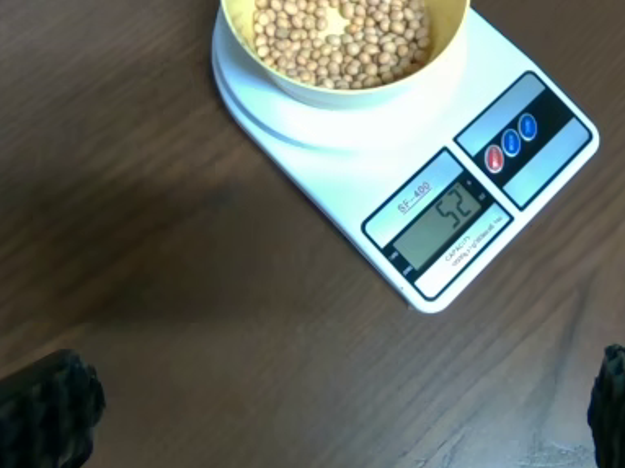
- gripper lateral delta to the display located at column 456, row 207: 58mm to the right.
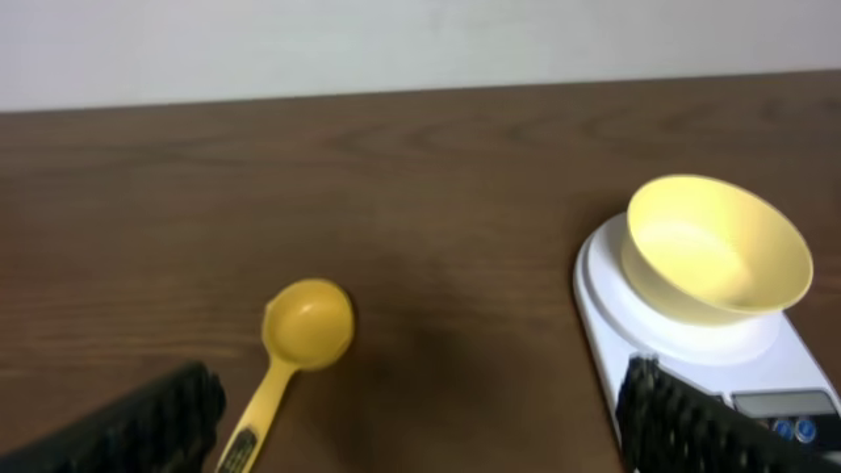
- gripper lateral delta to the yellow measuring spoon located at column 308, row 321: 87mm to the left.
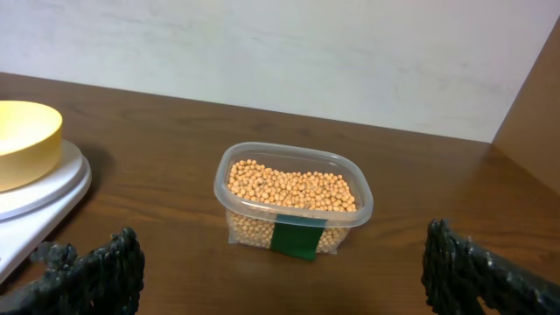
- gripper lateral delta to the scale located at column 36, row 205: 227mm to the left.
